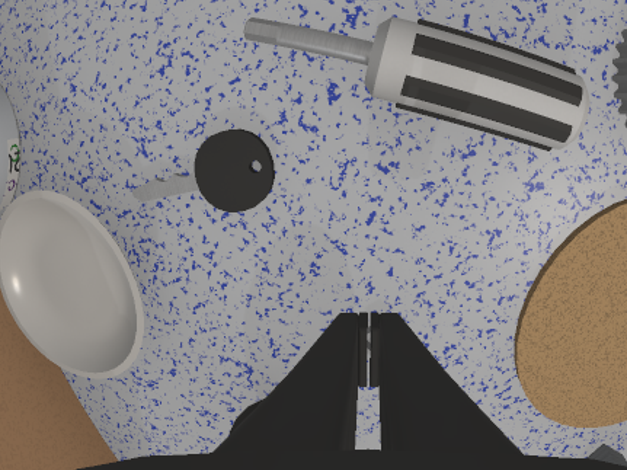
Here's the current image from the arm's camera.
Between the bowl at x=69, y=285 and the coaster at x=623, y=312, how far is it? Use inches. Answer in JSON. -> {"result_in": 8.6}
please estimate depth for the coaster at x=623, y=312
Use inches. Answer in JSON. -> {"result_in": 5.1}
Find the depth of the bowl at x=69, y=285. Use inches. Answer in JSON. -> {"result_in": 6.3}
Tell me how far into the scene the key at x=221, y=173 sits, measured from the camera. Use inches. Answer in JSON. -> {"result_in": 5.3}
